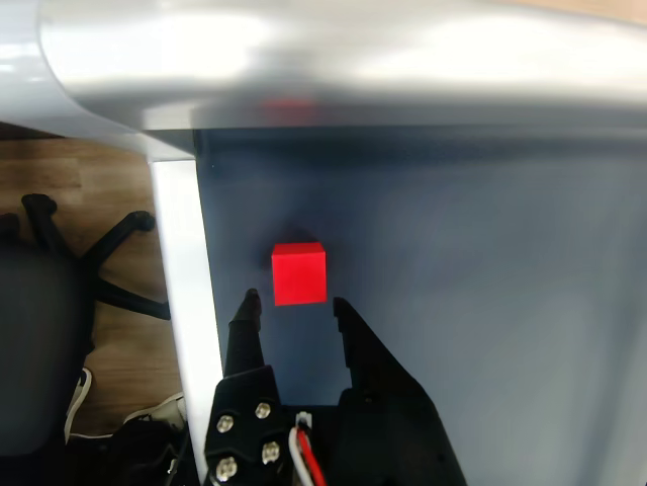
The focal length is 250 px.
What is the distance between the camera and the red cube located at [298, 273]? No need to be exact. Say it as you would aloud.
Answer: Fifteen centimetres.
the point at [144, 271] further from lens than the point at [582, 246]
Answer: Yep.
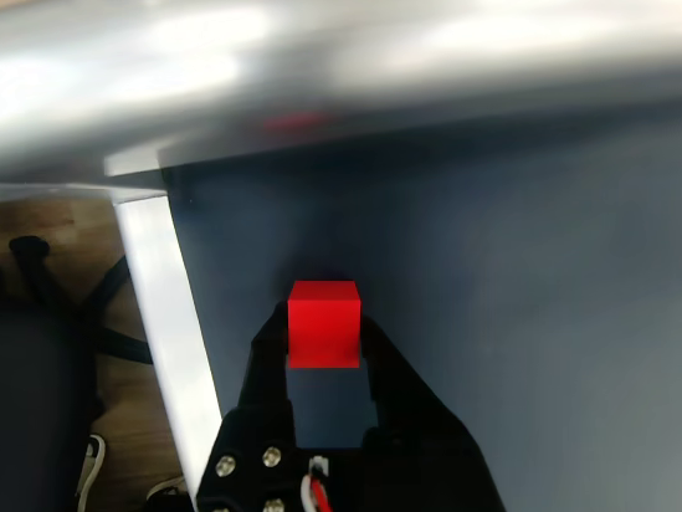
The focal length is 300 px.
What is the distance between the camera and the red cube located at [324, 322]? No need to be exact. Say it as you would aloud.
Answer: Fourteen centimetres.
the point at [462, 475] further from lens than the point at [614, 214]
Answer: Nope.
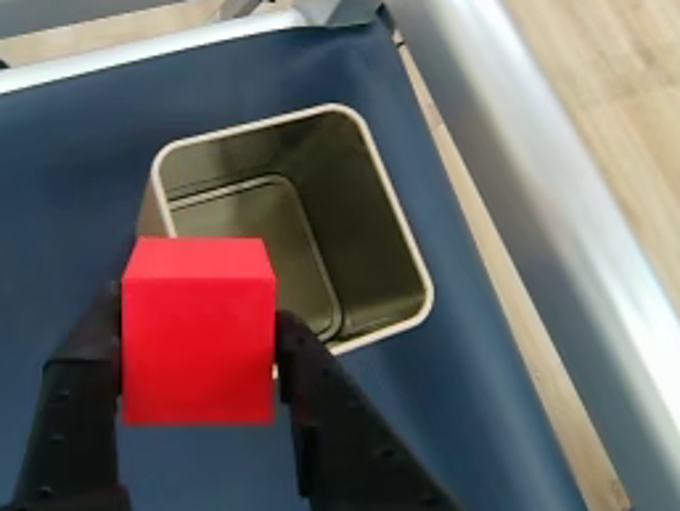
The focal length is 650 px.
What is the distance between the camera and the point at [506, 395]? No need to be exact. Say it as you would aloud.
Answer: Thirty-three centimetres.
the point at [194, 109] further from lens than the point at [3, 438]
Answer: Yep.
